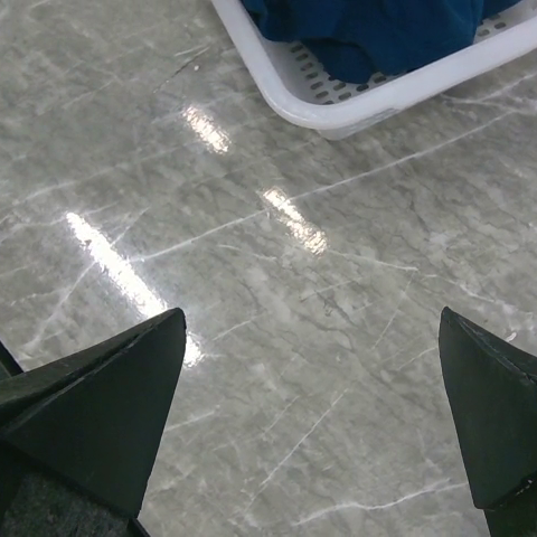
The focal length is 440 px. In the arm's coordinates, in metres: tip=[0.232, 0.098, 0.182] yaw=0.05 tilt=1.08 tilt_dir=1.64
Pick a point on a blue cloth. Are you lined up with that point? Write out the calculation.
Blue cloth: pixel (359, 38)
Where the gripper would land if lowered vertically: (328, 341)
Error right in the image ≈ 0.024 m
Error up in the image ≈ 0.216 m
Image right, in the arm's axes = (cos(yaw), sin(yaw)) = (cos(0.05), sin(0.05)) = (0.999, 0.050)
Image up, in the arm's axes = (-sin(yaw), cos(yaw)) = (-0.050, 0.999)
Move = error right × image right + error up × image up = 0.024 × (0.999, 0.050) + 0.216 × (-0.050, 0.999) = (0.013, 0.217) m
Target = tip + move = (0.232, 0.098) + (0.013, 0.217) = (0.245, 0.315) m
Length of the move = √(0.013² + 0.217²) = 0.217 m
Lined up (within 0.02 m)? 0.217 ≥ 0.02, so no
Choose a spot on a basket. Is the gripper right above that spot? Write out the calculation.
Basket: pixel (514, 39)
Where the gripper would land if lowered vertically: (328, 341)
Error right in the image ≈ 0.107 m
Error up in the image ≈ 0.164 m
Image right, in the arm's axes = (cos(yaw), sin(yaw)) = (cos(0.05), sin(0.05)) = (0.999, 0.050)
Image up, in the arm's axes = (-sin(yaw), cos(yaw)) = (-0.050, 0.999)
Move = error right × image right + error up × image up = 0.107 × (0.999, 0.050) + 0.164 × (-0.050, 0.999) = (0.099, 0.169) m
Target = tip + move = (0.232, 0.098) + (0.099, 0.169) = (0.331, 0.267) m
Length of the move = √(0.099² + 0.169²) = 0.196 m
Lined up (within 0.02 m)? 0.196 ≥ 0.02, so no
